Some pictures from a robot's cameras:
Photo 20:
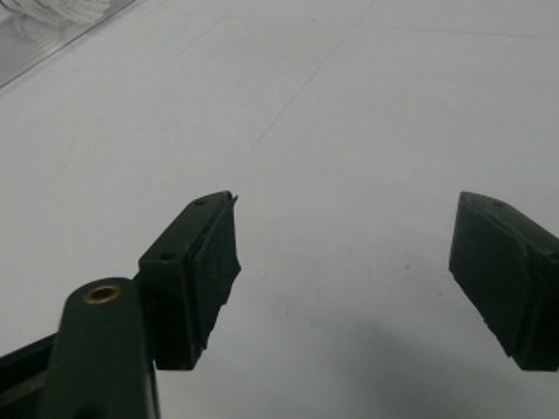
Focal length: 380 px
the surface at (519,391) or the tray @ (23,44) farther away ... the tray @ (23,44)
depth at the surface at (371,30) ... 257 mm
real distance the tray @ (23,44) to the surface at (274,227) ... 359 mm
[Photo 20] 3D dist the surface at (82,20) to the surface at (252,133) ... 284 mm
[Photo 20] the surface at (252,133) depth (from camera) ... 213 mm
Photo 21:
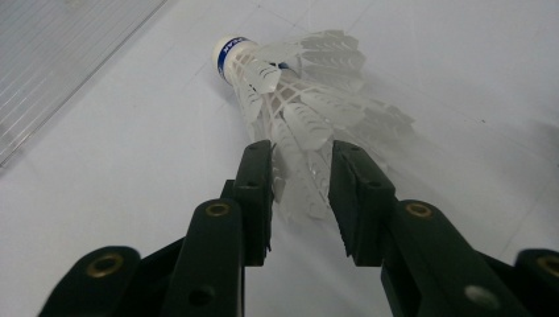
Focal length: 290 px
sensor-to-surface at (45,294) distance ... 153 mm
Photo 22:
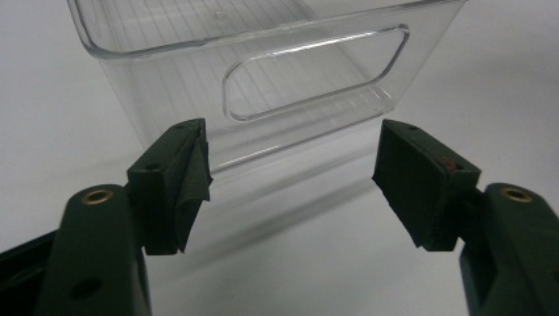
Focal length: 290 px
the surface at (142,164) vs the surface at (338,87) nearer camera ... the surface at (142,164)
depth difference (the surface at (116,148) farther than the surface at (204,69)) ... 61 mm
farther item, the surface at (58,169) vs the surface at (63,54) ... the surface at (63,54)
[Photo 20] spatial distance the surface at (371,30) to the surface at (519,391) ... 234 mm
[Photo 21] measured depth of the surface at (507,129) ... 134 mm
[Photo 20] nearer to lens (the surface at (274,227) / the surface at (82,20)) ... the surface at (274,227)
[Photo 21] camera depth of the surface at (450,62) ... 149 mm
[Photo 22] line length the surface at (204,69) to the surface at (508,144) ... 202 mm
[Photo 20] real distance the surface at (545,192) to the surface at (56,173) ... 253 mm
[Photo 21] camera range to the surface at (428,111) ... 143 mm
